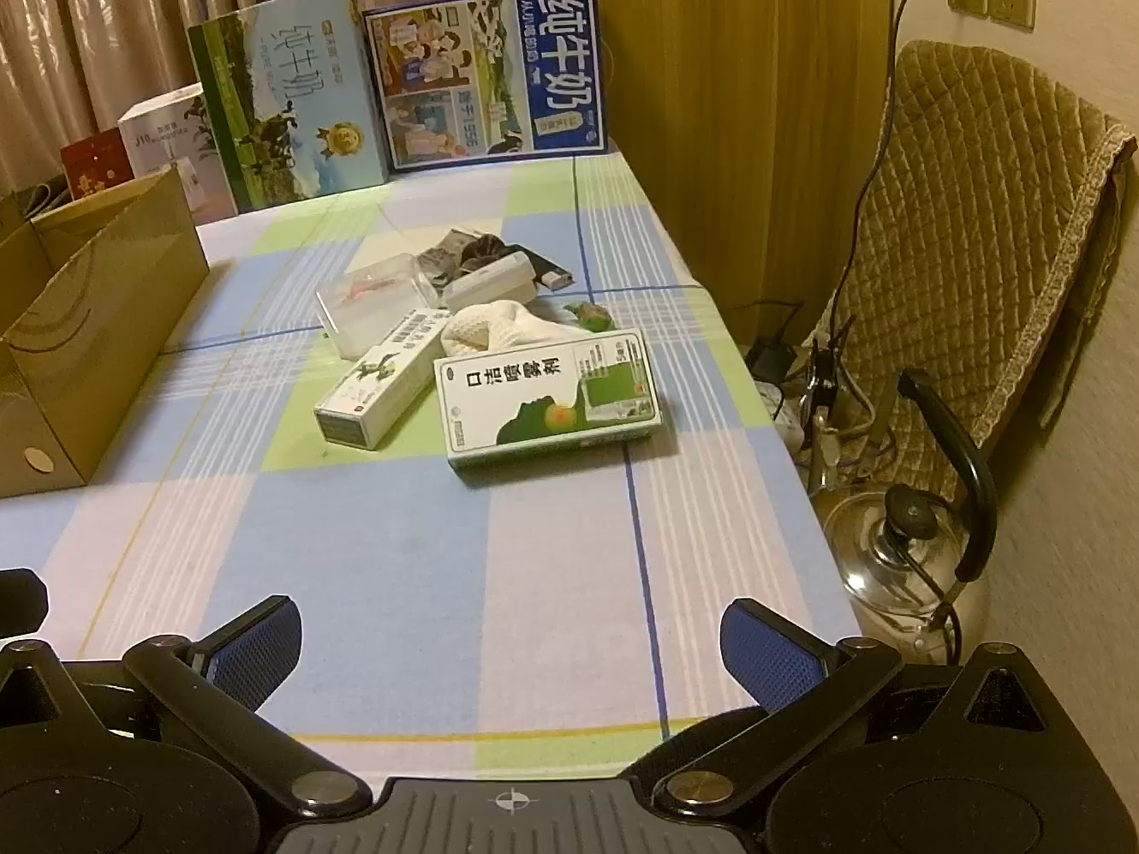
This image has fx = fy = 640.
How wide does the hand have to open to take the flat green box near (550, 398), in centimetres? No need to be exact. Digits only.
6

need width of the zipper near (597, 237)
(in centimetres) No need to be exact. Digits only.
can't see any zipper

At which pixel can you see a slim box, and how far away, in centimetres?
(385, 389), 38 cm

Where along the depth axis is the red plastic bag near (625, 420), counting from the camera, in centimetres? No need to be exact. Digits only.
not in view

